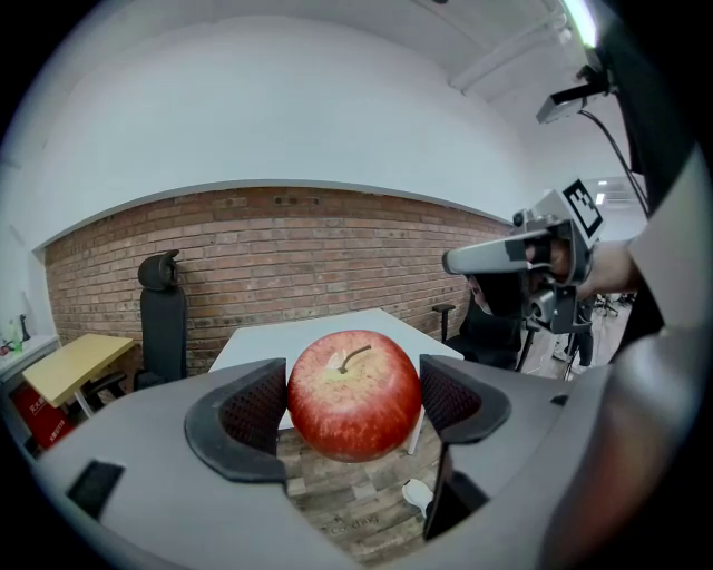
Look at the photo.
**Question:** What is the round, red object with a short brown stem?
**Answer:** It is an apple.

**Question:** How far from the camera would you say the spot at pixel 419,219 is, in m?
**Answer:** Around 1.061m.

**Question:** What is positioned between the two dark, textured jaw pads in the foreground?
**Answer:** A red apple

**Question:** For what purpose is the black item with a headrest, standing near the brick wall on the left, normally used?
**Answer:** Sitting on

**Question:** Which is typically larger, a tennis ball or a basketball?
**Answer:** A basketball is typically larger than a tennis ball.

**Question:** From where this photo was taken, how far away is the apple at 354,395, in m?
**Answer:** 0.071m from the camera.

